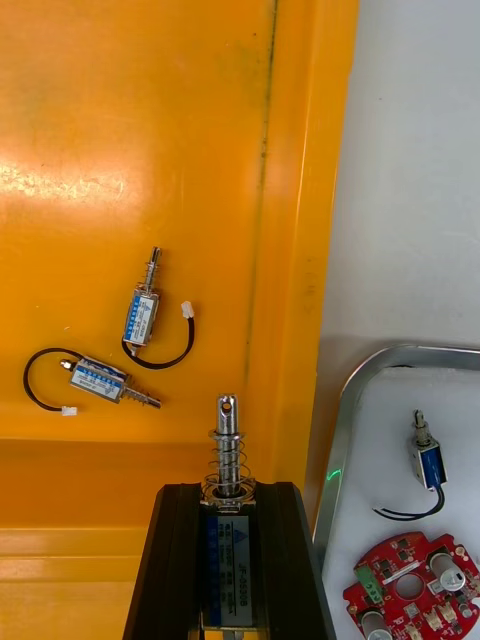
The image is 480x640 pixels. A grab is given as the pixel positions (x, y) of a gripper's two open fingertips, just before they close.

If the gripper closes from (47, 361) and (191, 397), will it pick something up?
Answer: Yes

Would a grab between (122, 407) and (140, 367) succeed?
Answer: Yes

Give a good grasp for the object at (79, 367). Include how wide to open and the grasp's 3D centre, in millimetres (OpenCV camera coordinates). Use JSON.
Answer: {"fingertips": [[108, 410], [133, 355]], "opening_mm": 37, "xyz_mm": [-64, 42, 228]}

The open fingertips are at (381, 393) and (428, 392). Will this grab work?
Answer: No

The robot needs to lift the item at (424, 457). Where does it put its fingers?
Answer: [[395, 473], [449, 456]]

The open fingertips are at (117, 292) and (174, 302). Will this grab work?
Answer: Yes

